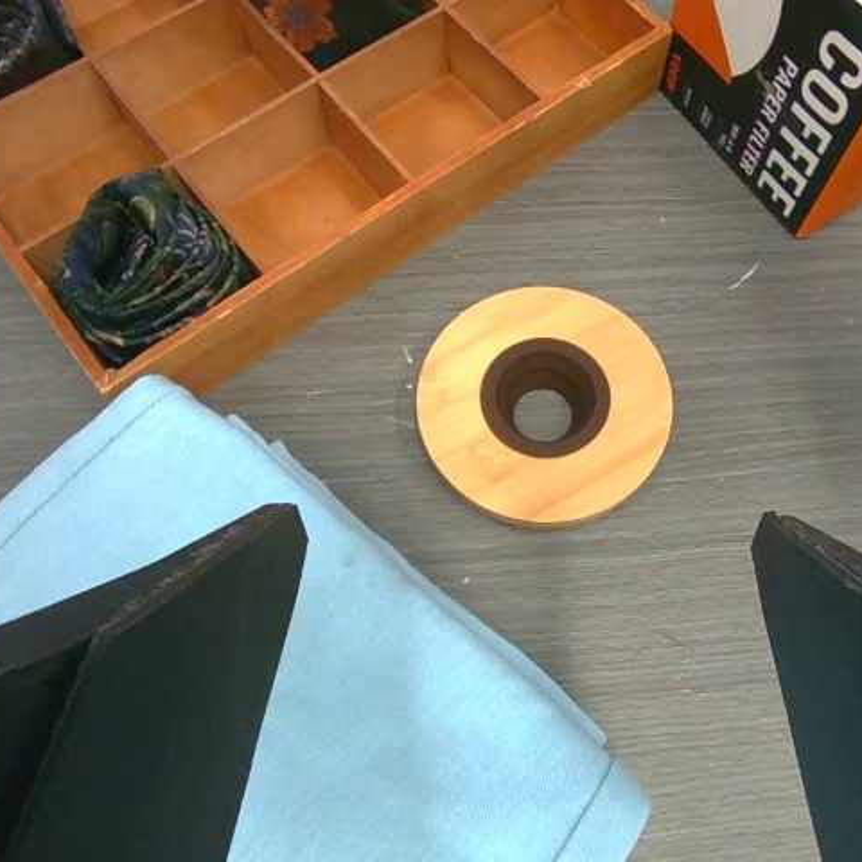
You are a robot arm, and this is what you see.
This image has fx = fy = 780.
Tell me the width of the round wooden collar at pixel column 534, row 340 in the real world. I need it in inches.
4.7 inches

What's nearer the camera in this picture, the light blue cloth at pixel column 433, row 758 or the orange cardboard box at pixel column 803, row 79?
the light blue cloth

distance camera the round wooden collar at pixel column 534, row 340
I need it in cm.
37.3 centimetres

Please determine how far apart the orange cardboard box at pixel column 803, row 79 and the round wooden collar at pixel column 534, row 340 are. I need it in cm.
17.7 centimetres

